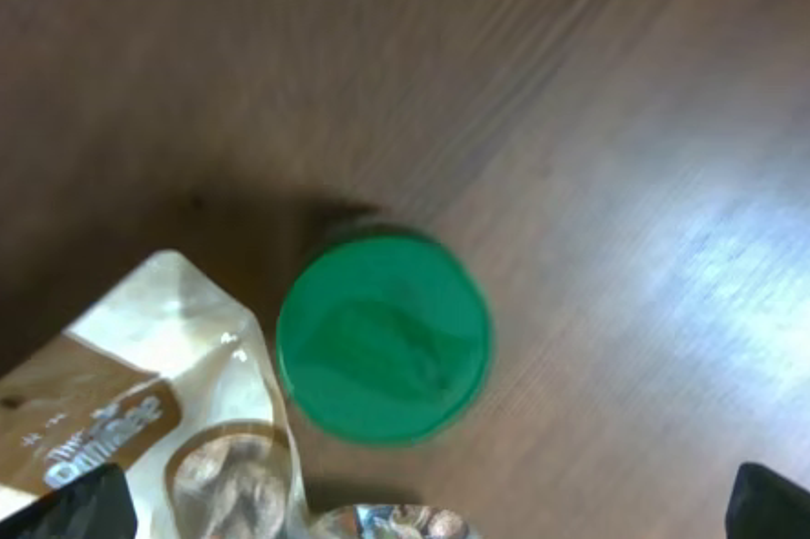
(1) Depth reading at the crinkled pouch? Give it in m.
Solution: 0.227 m
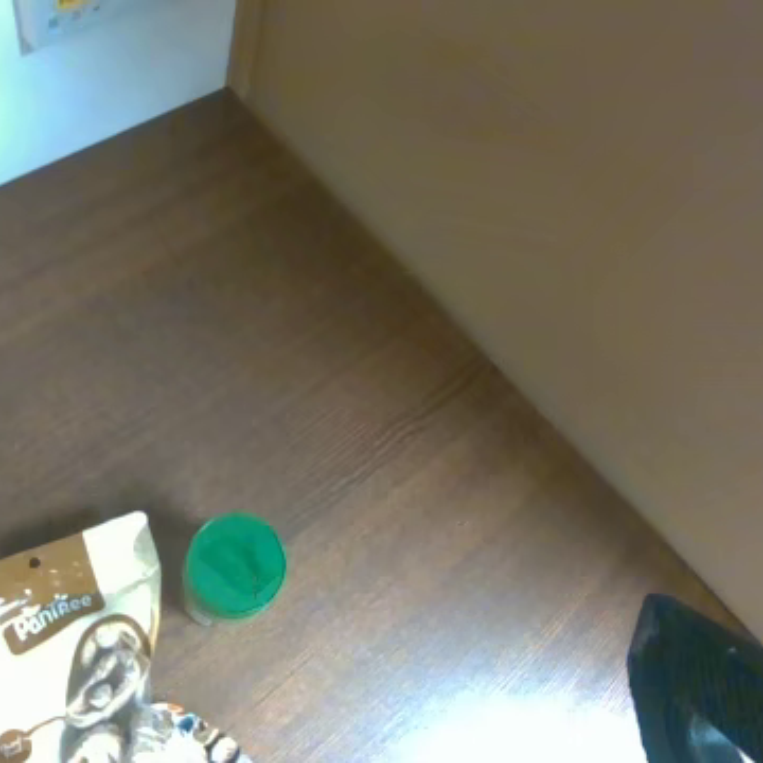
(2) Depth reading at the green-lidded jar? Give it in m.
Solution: 0.452 m
